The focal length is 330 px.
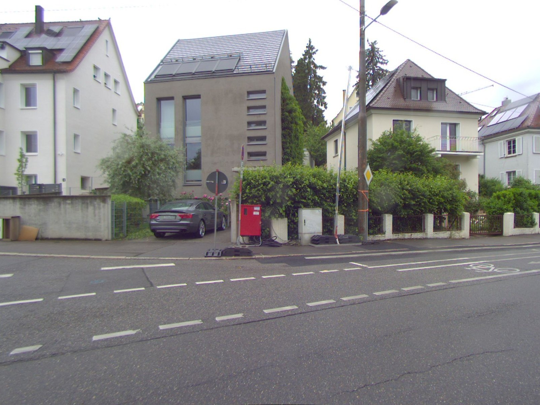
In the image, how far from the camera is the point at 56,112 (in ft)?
73.4

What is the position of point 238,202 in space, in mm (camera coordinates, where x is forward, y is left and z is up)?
(11151, 1056, 10)

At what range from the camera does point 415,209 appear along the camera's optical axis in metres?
15.7

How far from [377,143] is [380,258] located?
12.5m

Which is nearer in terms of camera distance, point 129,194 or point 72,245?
point 72,245

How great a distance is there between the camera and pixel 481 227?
2003 centimetres

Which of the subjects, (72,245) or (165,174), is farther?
(165,174)

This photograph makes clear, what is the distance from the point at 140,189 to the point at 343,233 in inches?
374

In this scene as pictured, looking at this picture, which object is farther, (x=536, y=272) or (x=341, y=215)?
(x=341, y=215)

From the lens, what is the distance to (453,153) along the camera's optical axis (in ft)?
80.1

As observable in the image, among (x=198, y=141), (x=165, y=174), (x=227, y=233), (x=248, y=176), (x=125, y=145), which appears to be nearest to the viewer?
(x=248, y=176)

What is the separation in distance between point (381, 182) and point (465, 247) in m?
3.81

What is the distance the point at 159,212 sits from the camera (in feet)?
39.2

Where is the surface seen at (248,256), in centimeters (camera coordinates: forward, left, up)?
(876, 57, -136)

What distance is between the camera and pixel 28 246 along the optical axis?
375 inches

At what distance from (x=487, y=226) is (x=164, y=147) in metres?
17.3

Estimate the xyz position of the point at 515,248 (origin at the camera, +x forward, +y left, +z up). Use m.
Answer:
(11.52, -8.78, -1.57)

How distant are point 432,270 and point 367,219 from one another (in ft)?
19.6

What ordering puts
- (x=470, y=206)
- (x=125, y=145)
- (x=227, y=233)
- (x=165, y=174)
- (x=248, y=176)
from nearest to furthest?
(x=248, y=176) → (x=227, y=233) → (x=125, y=145) → (x=165, y=174) → (x=470, y=206)

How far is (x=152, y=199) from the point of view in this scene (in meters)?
18.0

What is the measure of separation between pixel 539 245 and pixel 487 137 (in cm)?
2669

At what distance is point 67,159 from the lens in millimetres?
22682

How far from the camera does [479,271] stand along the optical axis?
289 inches
